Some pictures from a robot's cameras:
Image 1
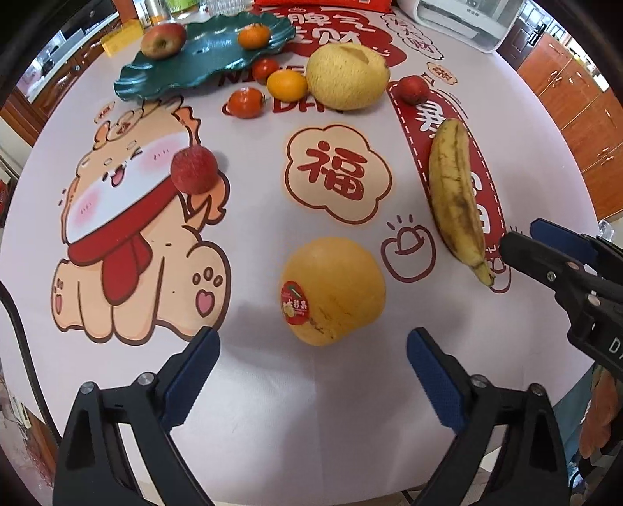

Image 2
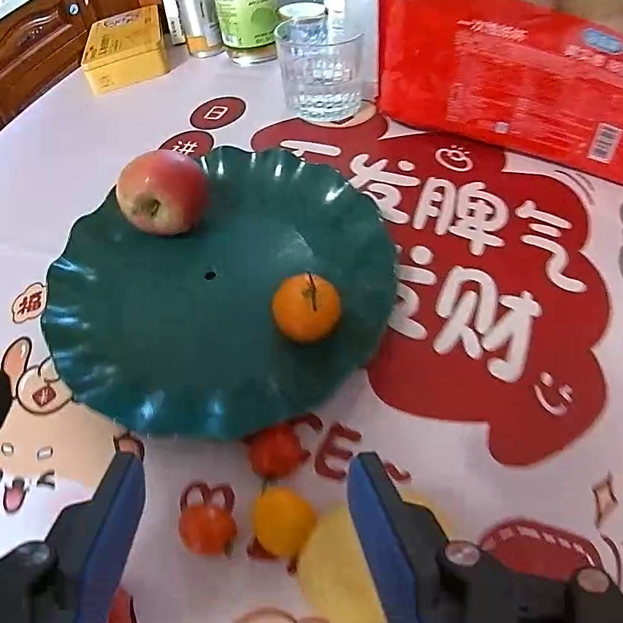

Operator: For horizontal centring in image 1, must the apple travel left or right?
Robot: left
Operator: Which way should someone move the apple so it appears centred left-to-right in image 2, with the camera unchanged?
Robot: right
